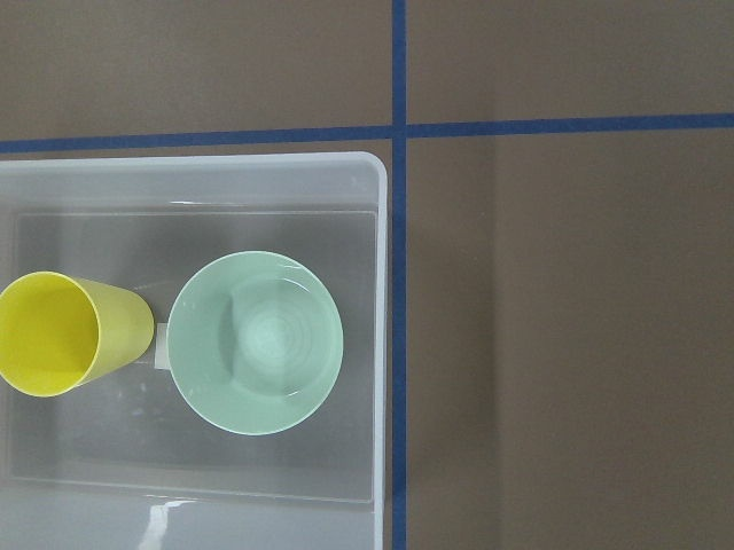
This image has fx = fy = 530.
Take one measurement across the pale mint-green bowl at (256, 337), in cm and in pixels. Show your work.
True size ≈ 12.2 cm
Edge pixels: (255, 251), (255, 434)
Size in pixels = 434 - 251 = 183 px
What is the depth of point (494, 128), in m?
0.380
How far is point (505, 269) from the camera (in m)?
0.377
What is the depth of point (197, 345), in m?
0.385
